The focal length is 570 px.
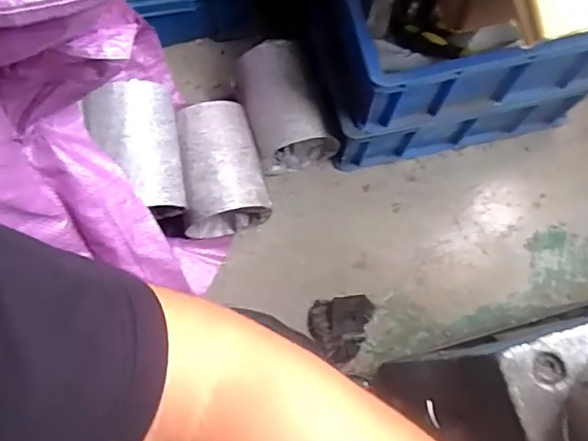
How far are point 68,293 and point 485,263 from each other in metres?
0.741

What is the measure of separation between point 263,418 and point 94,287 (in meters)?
0.080

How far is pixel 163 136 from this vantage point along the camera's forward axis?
2.372 ft

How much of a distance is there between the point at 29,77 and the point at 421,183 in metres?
0.582

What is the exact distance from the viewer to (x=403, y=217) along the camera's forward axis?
0.874 metres

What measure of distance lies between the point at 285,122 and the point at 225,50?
259mm

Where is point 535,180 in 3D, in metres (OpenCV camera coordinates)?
(0.383, -0.065, 0.892)

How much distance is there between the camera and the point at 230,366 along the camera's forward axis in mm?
223

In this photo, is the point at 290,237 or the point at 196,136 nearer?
the point at 196,136

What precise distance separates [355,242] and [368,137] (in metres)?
0.172

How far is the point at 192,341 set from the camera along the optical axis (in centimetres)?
22.5

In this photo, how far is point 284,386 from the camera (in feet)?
0.731

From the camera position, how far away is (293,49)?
810 mm

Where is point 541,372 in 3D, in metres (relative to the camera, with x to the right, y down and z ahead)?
(0.166, 0.101, 0.389)

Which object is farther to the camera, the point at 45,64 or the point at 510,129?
the point at 510,129

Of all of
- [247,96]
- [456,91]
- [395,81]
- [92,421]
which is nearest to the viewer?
[92,421]

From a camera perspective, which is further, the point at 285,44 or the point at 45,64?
the point at 285,44

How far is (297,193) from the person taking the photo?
0.881 meters

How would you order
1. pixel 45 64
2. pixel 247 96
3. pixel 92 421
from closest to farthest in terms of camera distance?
pixel 92 421
pixel 45 64
pixel 247 96

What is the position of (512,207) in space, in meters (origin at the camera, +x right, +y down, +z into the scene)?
(0.339, -0.021, 0.881)

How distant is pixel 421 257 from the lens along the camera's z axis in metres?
0.854

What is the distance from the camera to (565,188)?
0.889 m

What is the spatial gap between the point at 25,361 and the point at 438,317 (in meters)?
0.715
